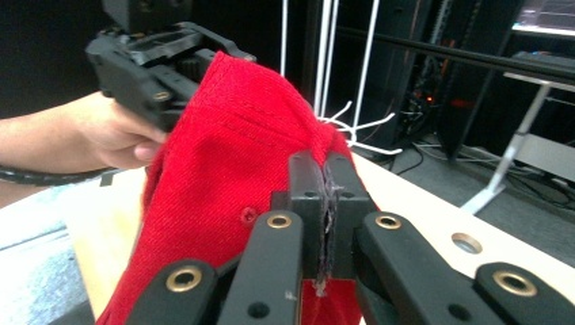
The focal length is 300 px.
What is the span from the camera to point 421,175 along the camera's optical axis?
1.81m

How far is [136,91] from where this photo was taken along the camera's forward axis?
16.2 centimetres

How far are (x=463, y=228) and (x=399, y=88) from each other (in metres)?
1.27

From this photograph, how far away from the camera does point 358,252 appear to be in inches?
3.10

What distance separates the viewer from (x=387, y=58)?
1632mm

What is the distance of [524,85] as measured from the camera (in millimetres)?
1770

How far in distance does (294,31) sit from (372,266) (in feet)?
5.54

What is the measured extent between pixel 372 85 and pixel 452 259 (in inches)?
56.65

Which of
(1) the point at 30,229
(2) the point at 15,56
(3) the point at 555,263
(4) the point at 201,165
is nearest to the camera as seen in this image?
(4) the point at 201,165

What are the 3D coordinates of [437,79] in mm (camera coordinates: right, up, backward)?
(1026, 566, -2001)

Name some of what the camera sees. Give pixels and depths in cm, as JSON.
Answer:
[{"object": "cap", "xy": [231, 169], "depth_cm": 11.4}]

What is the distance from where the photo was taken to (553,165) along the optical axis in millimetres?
1426

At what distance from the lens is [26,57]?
78.7 cm

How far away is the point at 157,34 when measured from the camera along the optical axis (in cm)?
18.6

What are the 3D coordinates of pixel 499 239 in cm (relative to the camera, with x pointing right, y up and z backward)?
(37.9, -13.7, -52.1)

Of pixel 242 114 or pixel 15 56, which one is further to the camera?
pixel 15 56

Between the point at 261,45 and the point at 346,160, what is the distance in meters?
1.53

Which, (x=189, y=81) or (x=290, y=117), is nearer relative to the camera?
(x=290, y=117)
